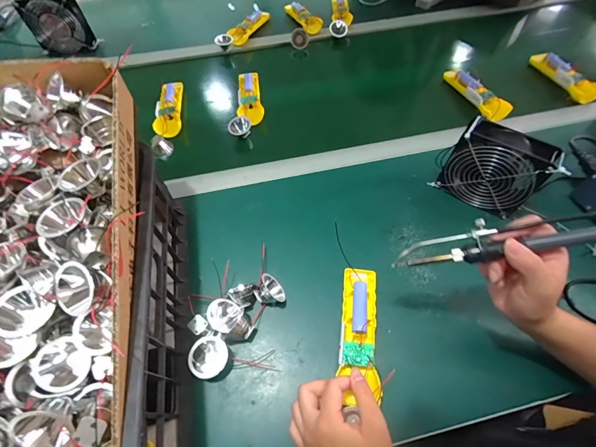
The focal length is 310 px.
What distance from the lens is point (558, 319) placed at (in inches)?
12.20

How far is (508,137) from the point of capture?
410 millimetres

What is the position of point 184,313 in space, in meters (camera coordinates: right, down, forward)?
(-0.148, 0.118, 0.403)

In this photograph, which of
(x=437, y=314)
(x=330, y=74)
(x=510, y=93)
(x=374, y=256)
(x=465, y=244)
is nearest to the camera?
(x=465, y=244)

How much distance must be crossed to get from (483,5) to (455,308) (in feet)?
2.721

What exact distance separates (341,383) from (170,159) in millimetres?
496

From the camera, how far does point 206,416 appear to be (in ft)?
1.141

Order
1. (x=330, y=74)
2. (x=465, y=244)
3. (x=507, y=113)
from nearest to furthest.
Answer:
(x=465, y=244) < (x=507, y=113) < (x=330, y=74)

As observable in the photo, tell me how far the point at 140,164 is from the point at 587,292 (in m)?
0.599

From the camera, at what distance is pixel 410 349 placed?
15.22 inches

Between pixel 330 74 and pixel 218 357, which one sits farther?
pixel 330 74

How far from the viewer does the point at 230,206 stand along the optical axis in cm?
50.1

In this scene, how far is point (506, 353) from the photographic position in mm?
375

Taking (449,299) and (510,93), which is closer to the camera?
(449,299)

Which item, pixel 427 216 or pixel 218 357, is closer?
pixel 218 357

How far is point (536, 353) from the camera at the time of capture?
372mm

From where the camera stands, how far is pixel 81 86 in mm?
350

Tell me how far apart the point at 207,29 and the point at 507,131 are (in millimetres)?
894

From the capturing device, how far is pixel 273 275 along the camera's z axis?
1.490 ft

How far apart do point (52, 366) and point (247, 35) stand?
77.2 centimetres

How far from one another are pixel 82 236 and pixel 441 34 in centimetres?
98.8

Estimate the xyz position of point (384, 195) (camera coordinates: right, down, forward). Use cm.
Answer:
(14.5, -4.7, 51.4)

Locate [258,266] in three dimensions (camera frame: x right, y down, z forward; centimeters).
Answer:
(-5.9, 6.5, 45.9)
